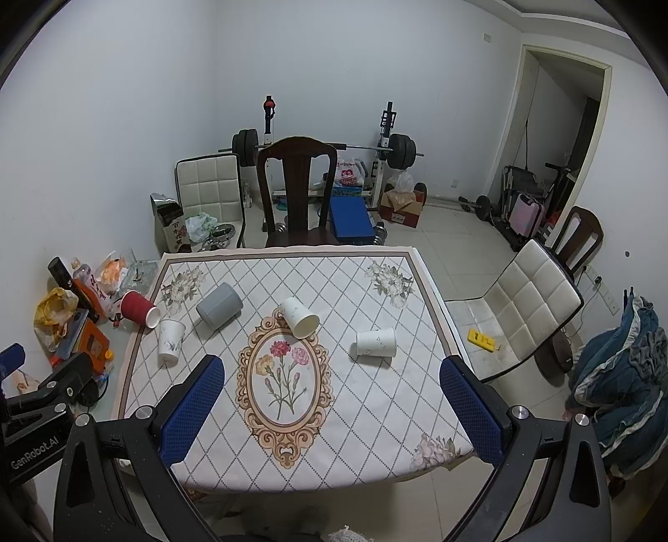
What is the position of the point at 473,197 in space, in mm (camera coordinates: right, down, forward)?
(1763, -1077, 2743)

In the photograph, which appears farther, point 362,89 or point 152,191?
point 362,89

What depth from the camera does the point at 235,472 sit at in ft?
1.230

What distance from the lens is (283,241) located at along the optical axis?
1403 millimetres

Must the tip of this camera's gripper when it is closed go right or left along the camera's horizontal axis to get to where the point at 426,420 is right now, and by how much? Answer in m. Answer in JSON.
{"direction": "right", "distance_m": 0.206}

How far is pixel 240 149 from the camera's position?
5.531 ft

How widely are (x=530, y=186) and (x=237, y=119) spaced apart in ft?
10.897

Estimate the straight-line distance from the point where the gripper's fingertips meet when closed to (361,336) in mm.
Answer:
449

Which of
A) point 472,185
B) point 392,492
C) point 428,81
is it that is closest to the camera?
point 392,492

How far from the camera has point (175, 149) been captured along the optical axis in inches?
46.00

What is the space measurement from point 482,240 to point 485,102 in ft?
5.011

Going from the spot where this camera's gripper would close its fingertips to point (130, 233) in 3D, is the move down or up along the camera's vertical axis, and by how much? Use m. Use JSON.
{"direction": "up", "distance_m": 0.254}

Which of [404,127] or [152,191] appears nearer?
[152,191]

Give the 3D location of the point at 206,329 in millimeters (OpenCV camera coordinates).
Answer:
(-325, 120, 600)

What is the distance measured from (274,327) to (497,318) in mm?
1022

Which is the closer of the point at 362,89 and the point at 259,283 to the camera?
the point at 259,283

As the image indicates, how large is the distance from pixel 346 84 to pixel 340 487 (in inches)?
98.36

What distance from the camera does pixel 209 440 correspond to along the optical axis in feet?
1.357

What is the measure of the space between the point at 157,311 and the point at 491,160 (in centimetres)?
332.4

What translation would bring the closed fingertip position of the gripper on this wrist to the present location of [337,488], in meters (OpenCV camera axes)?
(0.010, 0.359, 0.251)

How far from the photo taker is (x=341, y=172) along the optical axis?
2.032 metres

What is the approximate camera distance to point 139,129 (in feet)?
2.469

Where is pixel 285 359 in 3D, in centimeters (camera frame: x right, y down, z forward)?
(-10.7, 17.5, 56.8)

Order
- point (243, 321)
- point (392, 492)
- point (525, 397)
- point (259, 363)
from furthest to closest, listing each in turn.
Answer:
point (525, 397), point (392, 492), point (243, 321), point (259, 363)

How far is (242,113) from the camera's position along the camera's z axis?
1.785 metres

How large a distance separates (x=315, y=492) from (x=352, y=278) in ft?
1.898

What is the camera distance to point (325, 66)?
1.576 meters
